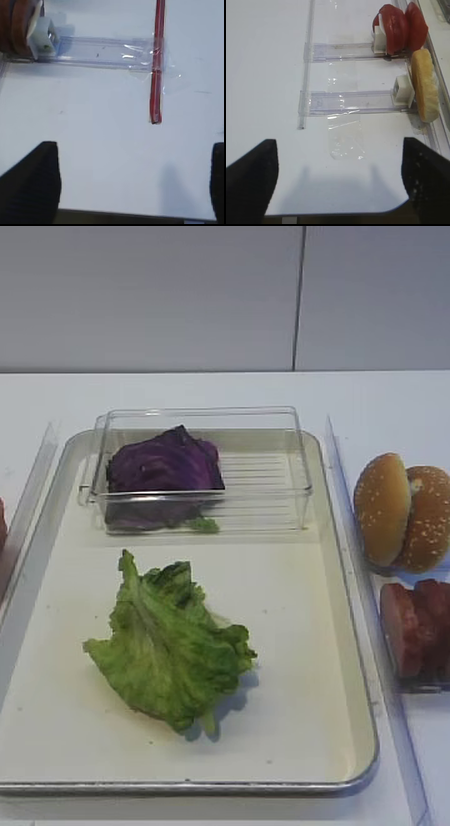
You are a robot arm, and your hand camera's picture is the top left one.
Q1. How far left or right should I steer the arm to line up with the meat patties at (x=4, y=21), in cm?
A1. Around 11.9 centimeters left.

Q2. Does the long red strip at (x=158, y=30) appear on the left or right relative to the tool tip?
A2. Should be right.

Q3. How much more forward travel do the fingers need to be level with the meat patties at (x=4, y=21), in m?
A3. Roughly 0.194 meters ahead of the tips.

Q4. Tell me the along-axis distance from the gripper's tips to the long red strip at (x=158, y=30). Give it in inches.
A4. 10.1 inches in the pointing direction.

